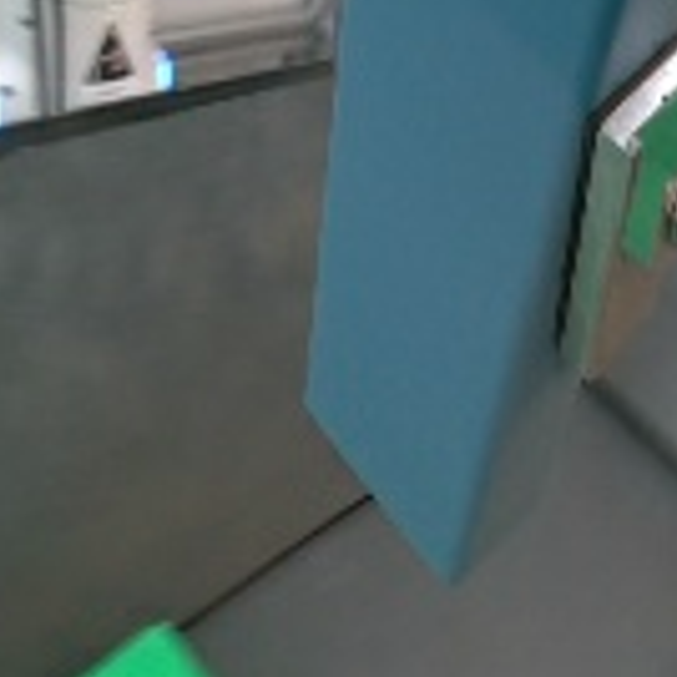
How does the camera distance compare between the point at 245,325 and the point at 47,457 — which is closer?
the point at 47,457

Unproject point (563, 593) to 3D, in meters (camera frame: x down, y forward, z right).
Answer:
(0.126, 0.506, 0.148)

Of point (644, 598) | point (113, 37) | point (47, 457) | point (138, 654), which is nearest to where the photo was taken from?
point (138, 654)

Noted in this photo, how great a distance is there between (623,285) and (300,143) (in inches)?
16.22

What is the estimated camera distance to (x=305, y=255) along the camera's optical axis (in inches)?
20.20

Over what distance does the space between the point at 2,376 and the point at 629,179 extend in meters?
0.363

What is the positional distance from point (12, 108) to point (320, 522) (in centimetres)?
32.5

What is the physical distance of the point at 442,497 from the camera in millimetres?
147

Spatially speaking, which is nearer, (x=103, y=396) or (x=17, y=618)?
(x=17, y=618)

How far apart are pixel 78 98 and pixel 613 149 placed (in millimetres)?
561

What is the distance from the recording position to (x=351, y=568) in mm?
497

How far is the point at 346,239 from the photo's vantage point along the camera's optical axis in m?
0.151

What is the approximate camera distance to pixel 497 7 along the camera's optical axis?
0.360 ft

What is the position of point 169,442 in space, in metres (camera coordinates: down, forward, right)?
(0.043, 0.453, -0.093)

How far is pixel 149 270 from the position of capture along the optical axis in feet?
1.489

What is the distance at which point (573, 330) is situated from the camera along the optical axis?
125 mm

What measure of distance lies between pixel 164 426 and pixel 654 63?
0.377 m

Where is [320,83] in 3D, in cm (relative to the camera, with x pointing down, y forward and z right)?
(-12.7, 53.3, -1.0)

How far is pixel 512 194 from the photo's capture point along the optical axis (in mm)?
119

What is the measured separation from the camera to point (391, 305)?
5.69 inches

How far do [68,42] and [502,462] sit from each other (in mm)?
526

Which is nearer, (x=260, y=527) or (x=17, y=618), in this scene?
(x=17, y=618)

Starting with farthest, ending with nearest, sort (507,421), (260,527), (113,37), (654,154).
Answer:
(113,37) > (260,527) > (507,421) > (654,154)
